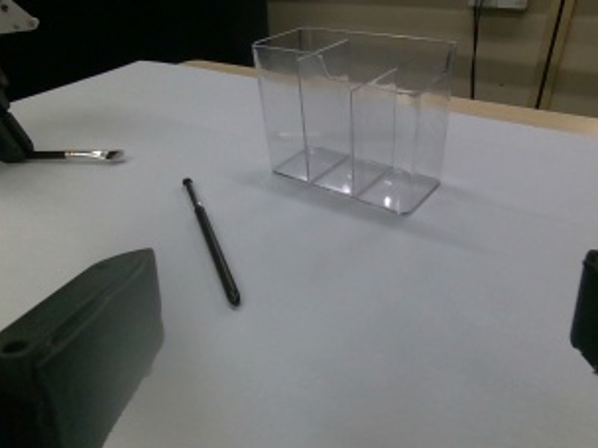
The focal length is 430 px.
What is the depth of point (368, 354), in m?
0.202
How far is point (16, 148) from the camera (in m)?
0.383
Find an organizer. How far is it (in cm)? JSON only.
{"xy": [353, 85], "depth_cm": 25.9}
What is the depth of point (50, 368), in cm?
5.4
